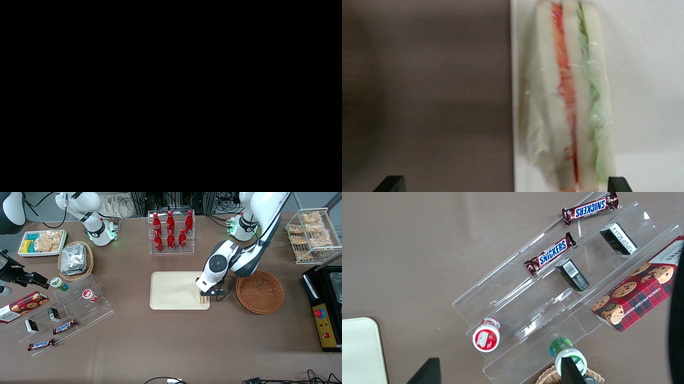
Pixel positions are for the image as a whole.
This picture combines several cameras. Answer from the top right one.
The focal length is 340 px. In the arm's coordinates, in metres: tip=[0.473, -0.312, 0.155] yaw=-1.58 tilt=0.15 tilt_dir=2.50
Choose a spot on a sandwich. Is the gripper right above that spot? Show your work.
Sandwich: at (570, 95)
Spot straight below the gripper: (530, 102)
Error right in the image ~ 0.030 m
Error up in the image ~ 0.010 m
Image right, in the arm's axes = (cos(yaw), sin(yaw)) = (cos(-1.58), sin(-1.58)) = (-0.009, -1.000)
Image up, in the arm's axes = (-sin(yaw), cos(yaw)) = (1.000, -0.009)
Move = error right * image right + error up * image up = 0.030 * (-0.009, -1.000) + 0.010 * (1.000, -0.009) = (0.010, -0.030) m
Target = tip + move = (0.473, -0.312) + (0.010, -0.030) = (0.483, -0.342) m
Distance to move = sqrt(0.010**2 + (-0.030)**2) = 0.032 m
Lined up (within 0.02 m)? 0.032 >= 0.02, so no
